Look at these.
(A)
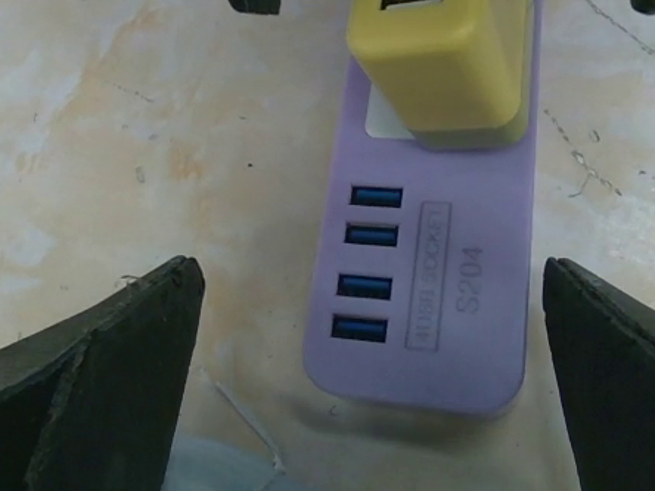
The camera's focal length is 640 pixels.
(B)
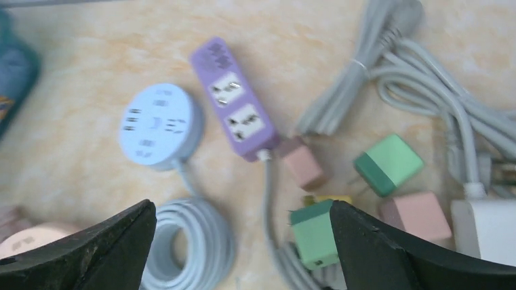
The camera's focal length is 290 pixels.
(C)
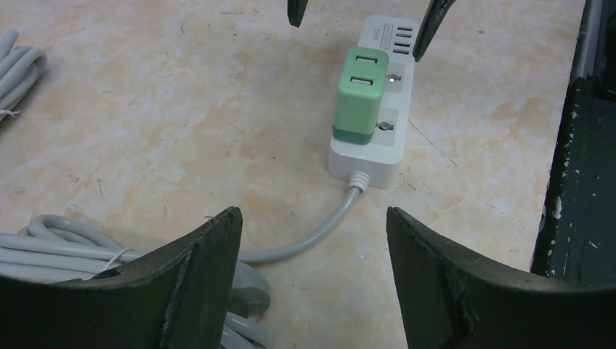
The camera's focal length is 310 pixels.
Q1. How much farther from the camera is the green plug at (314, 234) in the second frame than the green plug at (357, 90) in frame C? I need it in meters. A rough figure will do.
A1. 0.06 metres

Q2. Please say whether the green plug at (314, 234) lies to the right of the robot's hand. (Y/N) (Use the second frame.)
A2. Y

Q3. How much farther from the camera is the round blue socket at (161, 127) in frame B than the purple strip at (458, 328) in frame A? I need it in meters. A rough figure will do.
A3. 0.22 metres

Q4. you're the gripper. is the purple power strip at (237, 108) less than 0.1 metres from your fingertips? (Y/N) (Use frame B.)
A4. N

